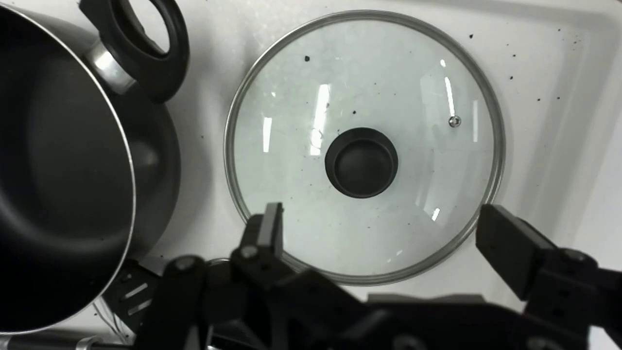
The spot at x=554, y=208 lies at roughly 0.328 metres from the camera.
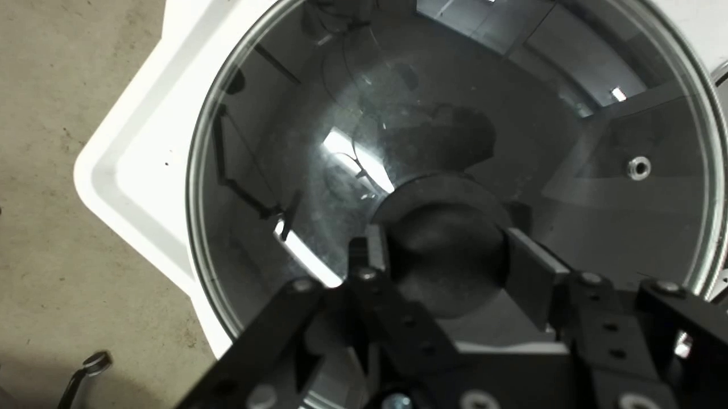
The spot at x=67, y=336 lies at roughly 1.476 metres from the camera.
